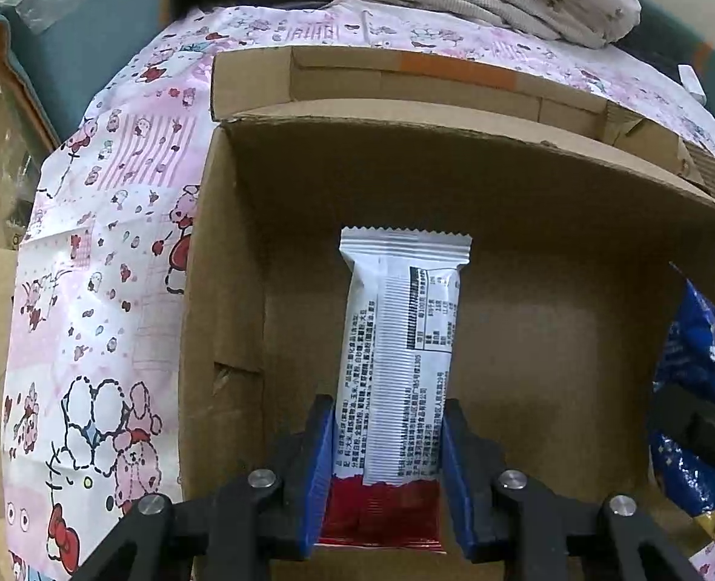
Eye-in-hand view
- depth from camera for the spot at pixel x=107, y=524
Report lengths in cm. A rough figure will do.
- Its depth is about 15 cm.
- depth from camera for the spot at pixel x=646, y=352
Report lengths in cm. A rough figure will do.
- Its depth is about 21 cm.
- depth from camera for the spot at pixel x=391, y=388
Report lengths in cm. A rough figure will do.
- Its depth is about 11 cm.
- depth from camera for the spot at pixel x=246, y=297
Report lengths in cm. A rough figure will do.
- Its depth is about 16 cm.
